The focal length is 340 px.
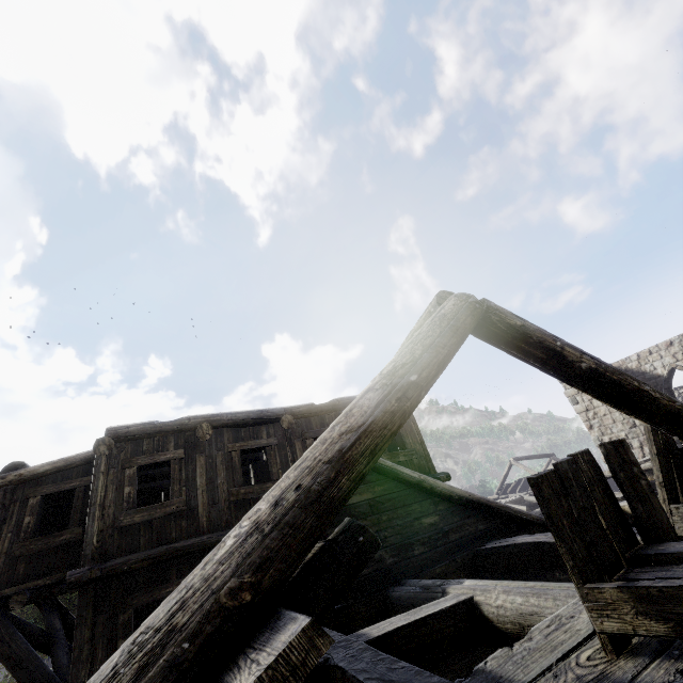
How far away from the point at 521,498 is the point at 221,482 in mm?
26093

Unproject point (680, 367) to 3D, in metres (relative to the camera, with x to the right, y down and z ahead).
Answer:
(17.81, 1.37, 17.95)

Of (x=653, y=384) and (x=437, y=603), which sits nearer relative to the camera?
(x=437, y=603)

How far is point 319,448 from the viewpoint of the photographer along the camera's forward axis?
2301 millimetres

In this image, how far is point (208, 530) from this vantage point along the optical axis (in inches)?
310

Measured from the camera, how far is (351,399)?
36.8ft

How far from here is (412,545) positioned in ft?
22.3

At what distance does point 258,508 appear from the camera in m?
2.01

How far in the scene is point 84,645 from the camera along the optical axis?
20.2 feet

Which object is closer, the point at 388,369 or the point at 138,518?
the point at 388,369

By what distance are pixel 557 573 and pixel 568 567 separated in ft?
14.7

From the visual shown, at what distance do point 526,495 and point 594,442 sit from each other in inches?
511

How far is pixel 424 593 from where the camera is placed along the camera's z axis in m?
4.91

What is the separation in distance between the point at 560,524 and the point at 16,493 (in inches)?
468

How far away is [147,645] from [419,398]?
2198 millimetres

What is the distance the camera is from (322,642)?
4.37 ft

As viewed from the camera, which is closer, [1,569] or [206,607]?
[206,607]

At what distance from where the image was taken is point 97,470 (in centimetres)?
769

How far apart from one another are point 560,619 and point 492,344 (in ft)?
8.29

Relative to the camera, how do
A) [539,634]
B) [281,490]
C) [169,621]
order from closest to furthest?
[169,621] → [281,490] → [539,634]

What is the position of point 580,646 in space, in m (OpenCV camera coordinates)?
(1.39, 1.78, 1.99)

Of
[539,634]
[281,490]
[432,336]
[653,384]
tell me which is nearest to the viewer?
[281,490]

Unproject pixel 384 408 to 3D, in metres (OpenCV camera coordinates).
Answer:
(0.32, 0.50, 2.56)
